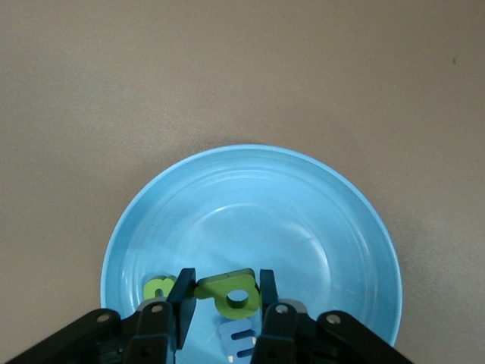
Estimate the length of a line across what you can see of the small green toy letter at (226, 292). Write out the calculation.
Physical size ~ 2.5 cm
Edges: (222, 274), (232, 319)
Size in the image = sqrt((232 - 222)**2 + (319 - 274)**2) = 46 px
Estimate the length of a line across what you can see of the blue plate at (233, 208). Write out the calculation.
Physical size ~ 18.2 cm
Edges: (117, 223), (394, 252)
Size in the image = sqrt((394 - 117)**2 + (252 - 223)**2) = 279 px
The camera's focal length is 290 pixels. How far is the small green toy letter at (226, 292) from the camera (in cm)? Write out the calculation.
Depth = focal length * physical size / size in the image = 290 * 2.5 / 46 = 15.8 cm
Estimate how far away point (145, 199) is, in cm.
19.6
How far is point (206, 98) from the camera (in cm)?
21.8
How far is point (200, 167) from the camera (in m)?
0.200
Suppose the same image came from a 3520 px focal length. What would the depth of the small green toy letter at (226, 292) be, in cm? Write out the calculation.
Depth = focal length * physical size / size in the image = 3520 * 2.5 / 46 = 191.3 cm
